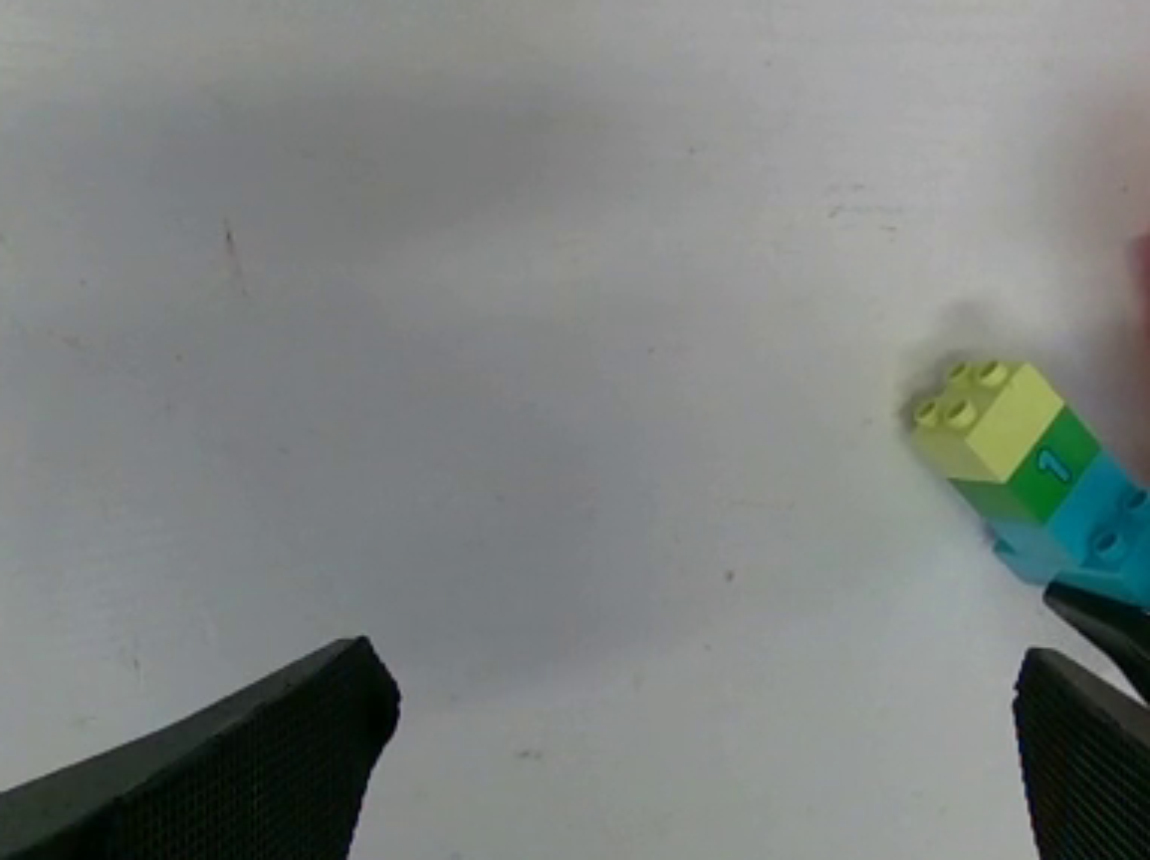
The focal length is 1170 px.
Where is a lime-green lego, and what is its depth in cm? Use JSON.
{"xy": [993, 410], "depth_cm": 33.4}
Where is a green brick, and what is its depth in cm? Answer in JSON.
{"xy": [1058, 458], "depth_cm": 34.3}
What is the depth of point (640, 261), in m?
0.31
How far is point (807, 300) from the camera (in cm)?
33.9
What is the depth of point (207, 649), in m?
0.28
